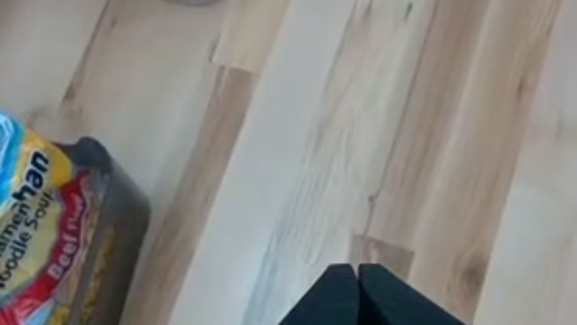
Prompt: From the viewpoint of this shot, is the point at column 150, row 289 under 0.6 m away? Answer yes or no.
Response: Yes.

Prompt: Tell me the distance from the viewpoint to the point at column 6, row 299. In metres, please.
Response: Maybe 0.325 m.

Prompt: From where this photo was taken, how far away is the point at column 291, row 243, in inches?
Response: Its depth is about 15.4 in.

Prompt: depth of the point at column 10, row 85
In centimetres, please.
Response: It's about 45.4 cm away.

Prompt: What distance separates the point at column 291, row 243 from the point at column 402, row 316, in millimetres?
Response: 312 mm or so.

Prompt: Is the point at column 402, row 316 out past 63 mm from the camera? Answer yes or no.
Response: Yes.

